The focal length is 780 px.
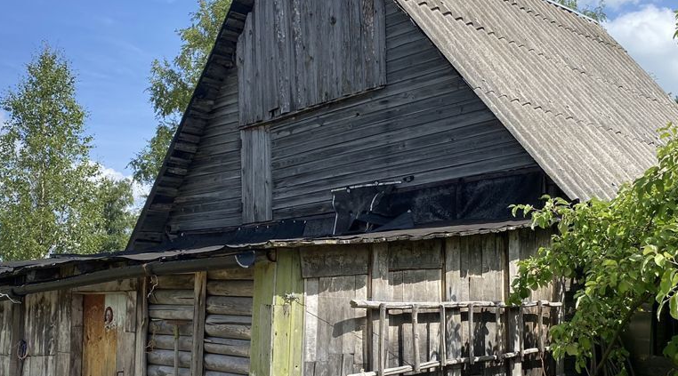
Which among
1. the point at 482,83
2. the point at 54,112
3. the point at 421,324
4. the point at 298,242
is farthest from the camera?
the point at 54,112

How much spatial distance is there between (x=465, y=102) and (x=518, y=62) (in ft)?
7.19

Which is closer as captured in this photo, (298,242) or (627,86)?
(298,242)

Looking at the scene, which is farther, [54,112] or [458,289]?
[54,112]

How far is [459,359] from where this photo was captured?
7.49 metres

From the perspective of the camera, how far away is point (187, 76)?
87.2ft

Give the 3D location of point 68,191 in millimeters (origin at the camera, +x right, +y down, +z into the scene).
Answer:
(-7929, 79, 23746)

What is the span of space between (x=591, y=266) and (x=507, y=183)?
2520 millimetres

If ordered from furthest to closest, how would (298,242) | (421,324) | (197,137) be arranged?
1. (197,137)
2. (421,324)
3. (298,242)

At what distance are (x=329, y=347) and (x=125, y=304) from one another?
2.94m

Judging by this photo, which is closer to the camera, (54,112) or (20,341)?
(20,341)

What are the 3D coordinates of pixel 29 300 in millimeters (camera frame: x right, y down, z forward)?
(-3760, 1366, 9951)

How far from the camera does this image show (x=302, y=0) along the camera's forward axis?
1207 centimetres

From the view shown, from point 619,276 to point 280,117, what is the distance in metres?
7.73

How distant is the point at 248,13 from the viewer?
518 inches

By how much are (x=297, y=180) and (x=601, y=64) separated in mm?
6988

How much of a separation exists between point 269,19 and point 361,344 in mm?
7354

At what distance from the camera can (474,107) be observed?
972cm

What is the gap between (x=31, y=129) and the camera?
23.8 m

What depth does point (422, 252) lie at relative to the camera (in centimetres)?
728

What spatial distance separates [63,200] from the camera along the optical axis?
23.7 metres

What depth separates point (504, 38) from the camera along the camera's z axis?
12.2m

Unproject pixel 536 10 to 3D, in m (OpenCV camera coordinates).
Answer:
(3.97, -3.58, 15.38)
